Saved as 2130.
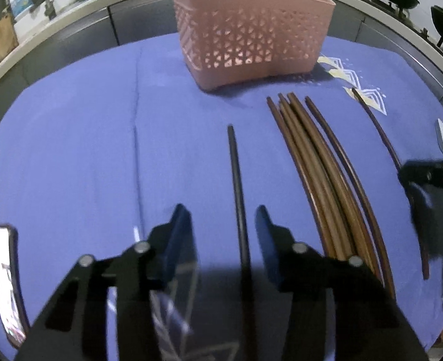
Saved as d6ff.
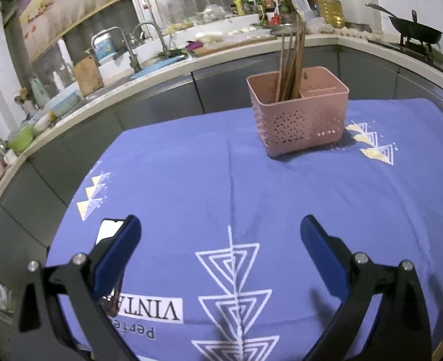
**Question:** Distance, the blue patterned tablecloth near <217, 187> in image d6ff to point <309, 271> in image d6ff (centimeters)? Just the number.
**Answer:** 18.6

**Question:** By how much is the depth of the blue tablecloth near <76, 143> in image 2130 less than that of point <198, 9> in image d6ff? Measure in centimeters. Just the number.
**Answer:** 80.6

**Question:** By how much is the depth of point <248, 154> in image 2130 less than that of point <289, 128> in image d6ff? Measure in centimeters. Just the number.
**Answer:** 13.4

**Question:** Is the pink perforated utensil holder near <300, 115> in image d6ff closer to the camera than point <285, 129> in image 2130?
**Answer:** No

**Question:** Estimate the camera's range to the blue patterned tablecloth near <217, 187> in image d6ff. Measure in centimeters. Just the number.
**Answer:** 30.8

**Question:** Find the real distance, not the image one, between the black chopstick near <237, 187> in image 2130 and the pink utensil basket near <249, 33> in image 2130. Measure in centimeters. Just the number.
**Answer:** 13.1

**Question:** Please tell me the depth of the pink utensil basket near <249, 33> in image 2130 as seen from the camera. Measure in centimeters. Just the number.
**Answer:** 13.0

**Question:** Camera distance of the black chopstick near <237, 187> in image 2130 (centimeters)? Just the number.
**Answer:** 13.4

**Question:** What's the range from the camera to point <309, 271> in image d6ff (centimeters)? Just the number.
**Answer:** 19.0

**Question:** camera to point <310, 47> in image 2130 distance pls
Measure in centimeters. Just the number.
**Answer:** 16.0

